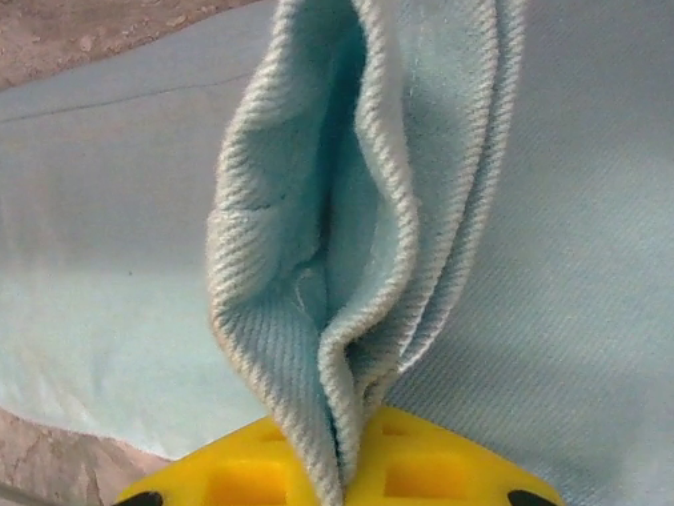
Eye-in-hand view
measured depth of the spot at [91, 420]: 0.40 m.
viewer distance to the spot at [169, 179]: 0.32 m.
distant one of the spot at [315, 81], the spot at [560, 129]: The spot at [560, 129].
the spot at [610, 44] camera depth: 0.20 m.
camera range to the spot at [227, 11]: 0.28 m.
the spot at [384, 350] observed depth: 0.08 m.
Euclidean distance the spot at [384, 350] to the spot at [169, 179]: 0.27 m.
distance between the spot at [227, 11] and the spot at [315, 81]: 0.24 m.
